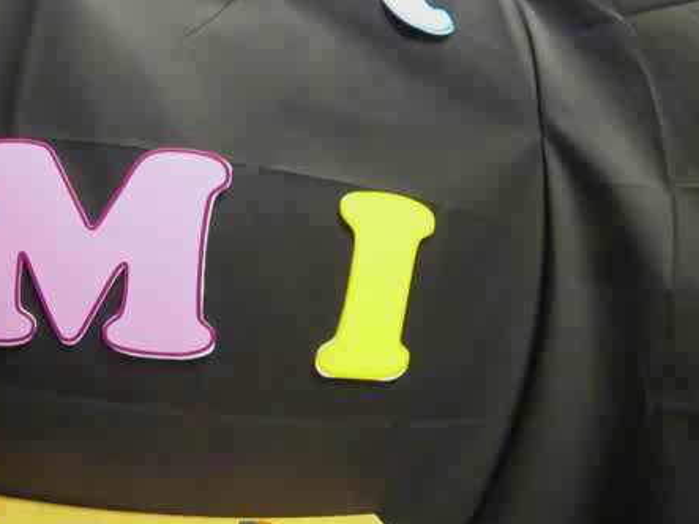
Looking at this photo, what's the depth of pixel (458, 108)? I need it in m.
Maybe 0.841 m.
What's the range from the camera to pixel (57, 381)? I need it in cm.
Roughly 55.7 cm from the viewpoint.
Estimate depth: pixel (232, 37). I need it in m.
Its depth is about 0.663 m.
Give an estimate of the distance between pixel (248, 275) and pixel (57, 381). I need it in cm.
Around 30.4 cm, point to point.
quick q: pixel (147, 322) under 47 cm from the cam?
no
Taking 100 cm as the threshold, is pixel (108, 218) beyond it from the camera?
no
